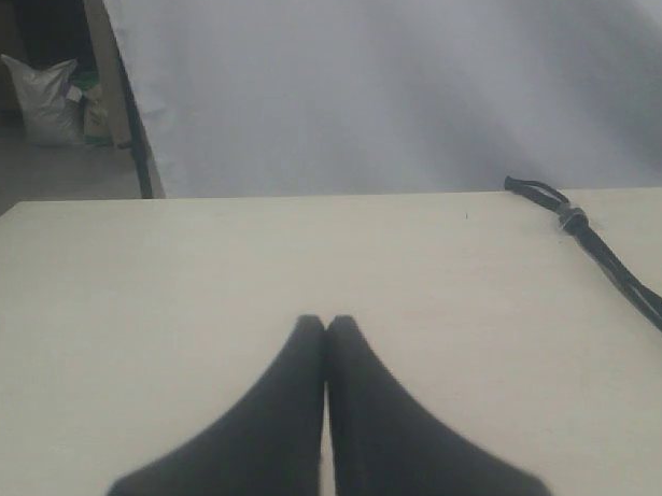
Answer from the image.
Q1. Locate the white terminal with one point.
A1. Not in the image

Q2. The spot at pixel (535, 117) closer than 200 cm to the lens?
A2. Yep

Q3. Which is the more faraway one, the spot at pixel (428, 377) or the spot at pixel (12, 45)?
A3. spot at pixel (12, 45)

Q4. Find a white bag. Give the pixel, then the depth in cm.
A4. (42, 96), 193 cm

